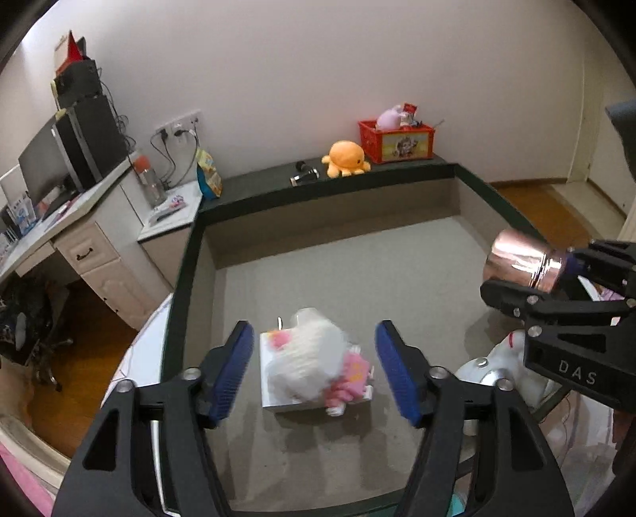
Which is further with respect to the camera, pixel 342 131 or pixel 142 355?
pixel 342 131

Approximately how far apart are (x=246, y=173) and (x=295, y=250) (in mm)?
1064

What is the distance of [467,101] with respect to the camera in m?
1.010

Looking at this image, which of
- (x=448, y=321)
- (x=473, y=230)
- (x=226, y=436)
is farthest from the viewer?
(x=473, y=230)

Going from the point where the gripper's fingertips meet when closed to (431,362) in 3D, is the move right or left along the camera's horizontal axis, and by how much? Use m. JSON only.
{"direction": "right", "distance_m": 0.080}

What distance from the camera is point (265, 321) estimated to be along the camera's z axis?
18.2 cm

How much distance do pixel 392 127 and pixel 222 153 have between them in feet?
2.660

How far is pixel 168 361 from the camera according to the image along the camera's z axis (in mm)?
115

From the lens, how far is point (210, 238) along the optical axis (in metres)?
0.218

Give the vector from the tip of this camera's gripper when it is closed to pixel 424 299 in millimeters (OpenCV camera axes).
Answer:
(88, -6, 45)

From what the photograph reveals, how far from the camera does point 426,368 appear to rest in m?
0.075

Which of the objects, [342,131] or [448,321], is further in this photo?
[342,131]

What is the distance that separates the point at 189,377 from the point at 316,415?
9.2cm

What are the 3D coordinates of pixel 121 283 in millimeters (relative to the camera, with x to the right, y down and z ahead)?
(-792, 89, 794)

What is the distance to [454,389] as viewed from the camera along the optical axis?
2.40 inches

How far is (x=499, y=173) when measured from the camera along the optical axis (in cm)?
141.7

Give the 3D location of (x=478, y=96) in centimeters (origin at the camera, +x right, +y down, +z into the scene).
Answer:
(103.2, -101.9, 98.5)

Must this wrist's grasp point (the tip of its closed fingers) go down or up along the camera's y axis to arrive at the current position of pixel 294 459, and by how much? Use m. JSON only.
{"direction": "down", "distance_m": 0.080}

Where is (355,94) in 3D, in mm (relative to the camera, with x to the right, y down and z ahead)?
(208, -805, 965)

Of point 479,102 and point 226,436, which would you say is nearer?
point 226,436

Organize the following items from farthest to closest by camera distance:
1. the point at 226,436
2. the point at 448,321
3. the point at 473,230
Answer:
the point at 473,230
the point at 448,321
the point at 226,436

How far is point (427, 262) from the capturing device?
0.200 metres

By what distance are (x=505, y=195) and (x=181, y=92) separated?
7.326 ft

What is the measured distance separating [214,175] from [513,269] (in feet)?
3.695

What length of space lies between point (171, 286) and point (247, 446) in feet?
3.785

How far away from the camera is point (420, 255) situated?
207mm

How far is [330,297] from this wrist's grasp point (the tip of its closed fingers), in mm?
61
